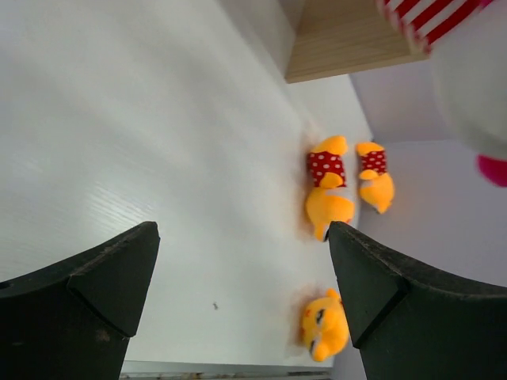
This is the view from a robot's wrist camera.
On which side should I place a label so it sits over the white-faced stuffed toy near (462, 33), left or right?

right

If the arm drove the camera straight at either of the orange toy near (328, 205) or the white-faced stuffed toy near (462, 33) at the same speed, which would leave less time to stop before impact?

the white-faced stuffed toy

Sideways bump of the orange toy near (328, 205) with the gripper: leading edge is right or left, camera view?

right

